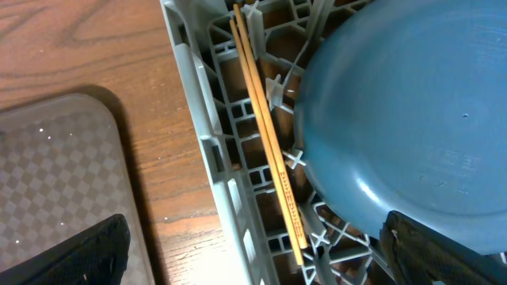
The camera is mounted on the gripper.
From the end effector fingertips to the light blue bowl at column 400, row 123 it is 12.1 cm.
